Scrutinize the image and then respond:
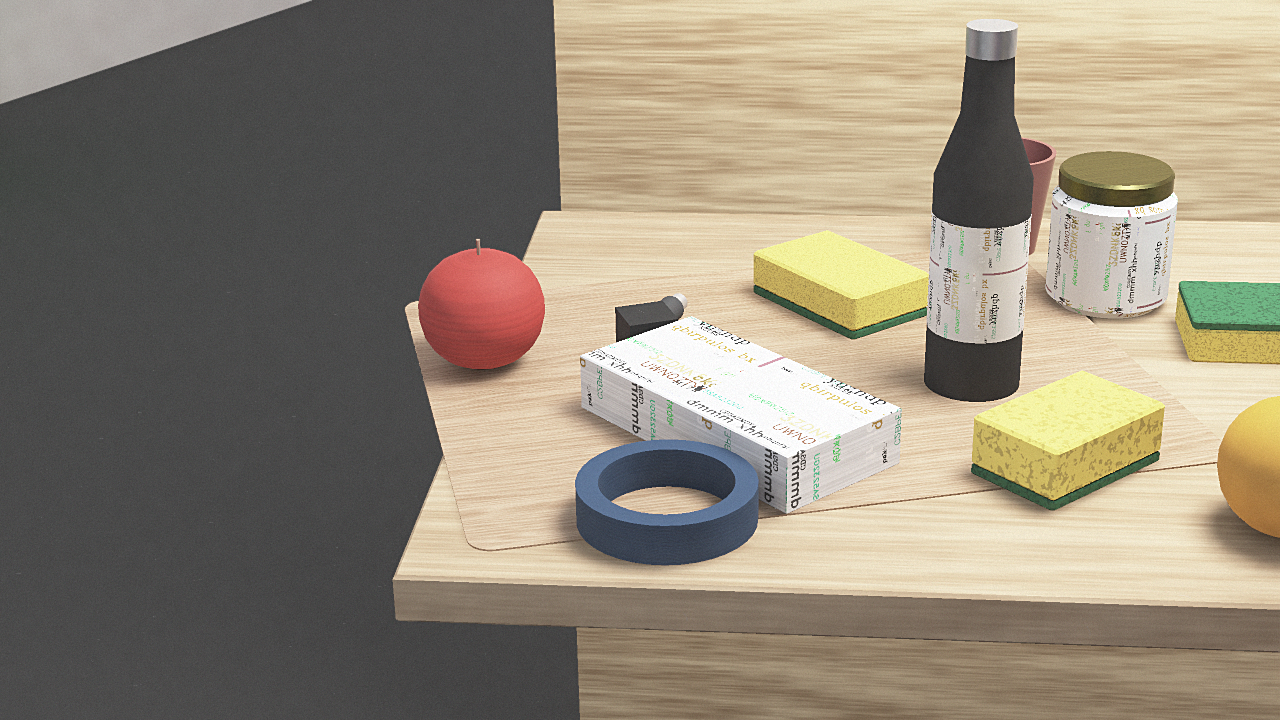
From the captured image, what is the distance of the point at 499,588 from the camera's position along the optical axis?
1.025 meters

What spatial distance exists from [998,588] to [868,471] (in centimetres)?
13.3

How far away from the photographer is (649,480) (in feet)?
3.637

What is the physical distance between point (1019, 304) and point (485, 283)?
0.332m

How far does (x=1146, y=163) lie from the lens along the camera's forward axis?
4.335 feet

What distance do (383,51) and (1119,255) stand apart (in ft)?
12.611

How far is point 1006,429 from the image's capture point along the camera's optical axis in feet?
3.572

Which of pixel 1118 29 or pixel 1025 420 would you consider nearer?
pixel 1025 420

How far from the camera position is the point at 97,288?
3.510 m

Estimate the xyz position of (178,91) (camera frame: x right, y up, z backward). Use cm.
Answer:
(-110.7, 64.4, -464.8)

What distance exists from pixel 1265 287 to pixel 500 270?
510 millimetres

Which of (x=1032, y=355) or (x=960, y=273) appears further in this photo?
(x=1032, y=355)

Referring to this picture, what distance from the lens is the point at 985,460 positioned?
1.107 metres

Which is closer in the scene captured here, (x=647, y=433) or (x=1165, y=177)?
(x=647, y=433)

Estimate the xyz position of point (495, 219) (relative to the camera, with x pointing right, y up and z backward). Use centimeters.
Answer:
(-28.3, 27.6, -380.2)

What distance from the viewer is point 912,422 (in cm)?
118.2

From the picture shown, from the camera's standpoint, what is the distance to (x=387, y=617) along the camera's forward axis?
247.3cm
